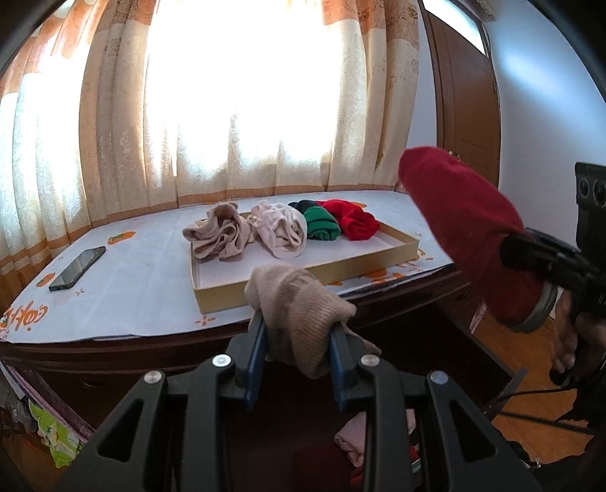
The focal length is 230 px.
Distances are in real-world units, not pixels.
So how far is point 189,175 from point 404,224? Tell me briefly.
The estimated distance from point 404,224 to point 189,175 is 0.60 m.
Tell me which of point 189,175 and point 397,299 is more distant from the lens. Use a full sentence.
Checking point 189,175 against point 397,299, the farther from the camera turns out to be point 189,175.
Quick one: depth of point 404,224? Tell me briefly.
The range from the camera to point 404,224 is 0.46 m.
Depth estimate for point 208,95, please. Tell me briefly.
Along the camera's viewing axis, point 208,95 is 0.51 m out.
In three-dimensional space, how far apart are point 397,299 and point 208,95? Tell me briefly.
The distance of point 397,299 from point 208,95 is about 0.68 m.
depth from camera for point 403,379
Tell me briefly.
Point 403,379 sits 0.07 m from the camera.
